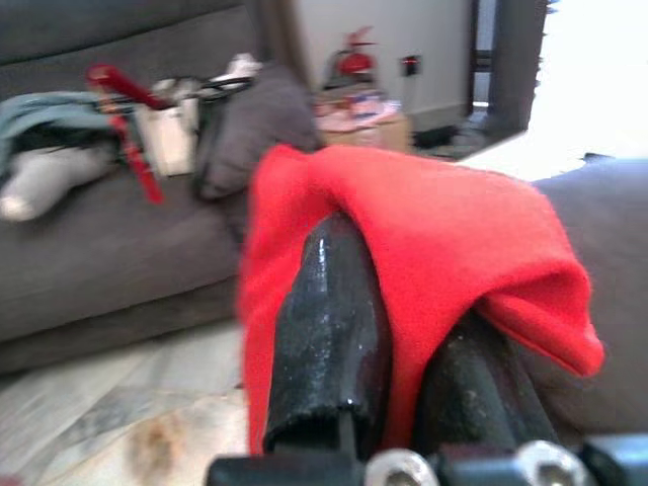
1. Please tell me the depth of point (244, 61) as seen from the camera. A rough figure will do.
1.12 meters or so.
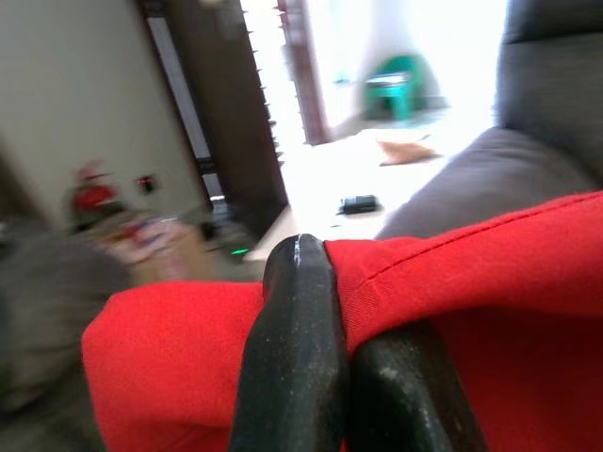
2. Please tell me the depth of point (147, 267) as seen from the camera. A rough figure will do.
0.91 meters or so.
